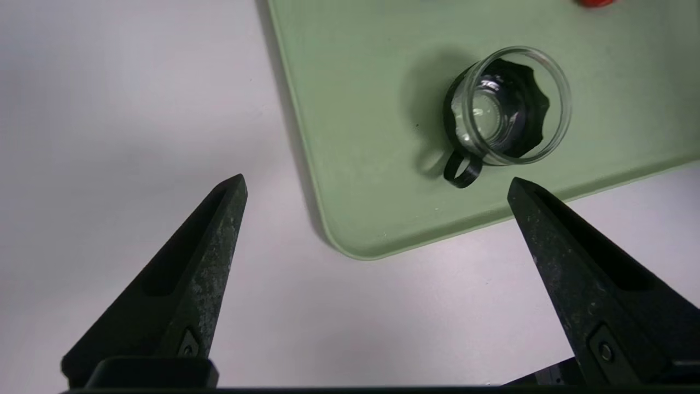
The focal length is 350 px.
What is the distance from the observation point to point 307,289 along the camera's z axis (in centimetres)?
25.7

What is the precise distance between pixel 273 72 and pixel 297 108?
0.099ft

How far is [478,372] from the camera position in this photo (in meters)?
0.29

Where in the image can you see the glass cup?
(506, 110)

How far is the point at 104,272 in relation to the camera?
22.9 cm

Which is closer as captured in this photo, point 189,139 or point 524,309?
point 189,139

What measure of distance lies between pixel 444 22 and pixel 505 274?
0.21 metres

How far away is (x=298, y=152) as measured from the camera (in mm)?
252

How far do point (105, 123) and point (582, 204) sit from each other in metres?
0.37

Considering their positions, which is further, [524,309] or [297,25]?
[524,309]

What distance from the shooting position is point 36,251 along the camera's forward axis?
22.1cm

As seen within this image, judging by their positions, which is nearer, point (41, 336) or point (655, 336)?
point (655, 336)

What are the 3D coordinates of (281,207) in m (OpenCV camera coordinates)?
(-0.048, 0.006, 0.251)

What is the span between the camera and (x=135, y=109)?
228 millimetres

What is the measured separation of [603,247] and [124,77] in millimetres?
267

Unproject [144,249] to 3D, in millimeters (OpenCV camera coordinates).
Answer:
(-137, 34, 234)

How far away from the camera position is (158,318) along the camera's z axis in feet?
0.22

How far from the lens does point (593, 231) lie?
0.09m
